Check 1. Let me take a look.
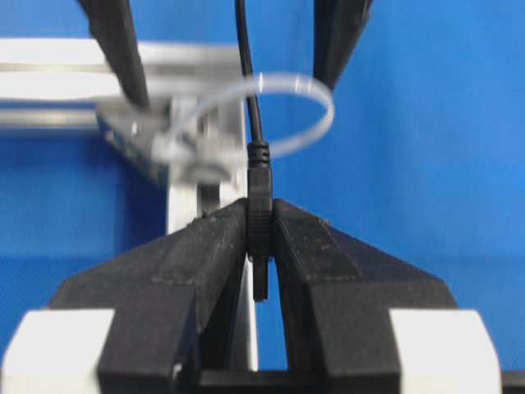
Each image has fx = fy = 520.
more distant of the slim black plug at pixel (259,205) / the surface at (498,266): The surface at (498,266).
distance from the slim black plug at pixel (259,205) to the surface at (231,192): 3.9 cm.
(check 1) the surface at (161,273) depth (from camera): 8.2 cm.
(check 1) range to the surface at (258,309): 19.8 cm.
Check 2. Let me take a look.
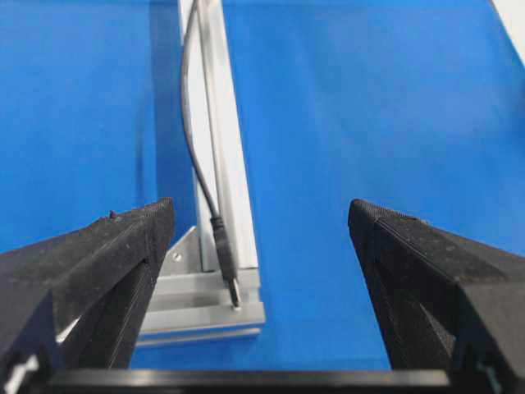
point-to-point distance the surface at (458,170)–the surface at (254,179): 15.0 cm.
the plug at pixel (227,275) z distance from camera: 27.3 cm.
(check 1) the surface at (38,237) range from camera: 20.3 cm.
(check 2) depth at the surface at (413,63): 42.8 cm.
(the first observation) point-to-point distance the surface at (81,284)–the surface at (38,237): 14.0 cm.
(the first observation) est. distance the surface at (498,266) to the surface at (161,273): 17.9 cm.
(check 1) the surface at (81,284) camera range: 7.6 cm.
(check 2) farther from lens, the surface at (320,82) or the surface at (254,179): The surface at (320,82).
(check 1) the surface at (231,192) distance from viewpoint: 18.9 cm.
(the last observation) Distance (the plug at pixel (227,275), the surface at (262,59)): 19.9 cm.
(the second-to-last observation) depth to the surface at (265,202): 15.2 cm.
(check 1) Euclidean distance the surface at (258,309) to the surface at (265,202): 6.2 cm.
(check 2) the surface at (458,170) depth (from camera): 37.5 cm.
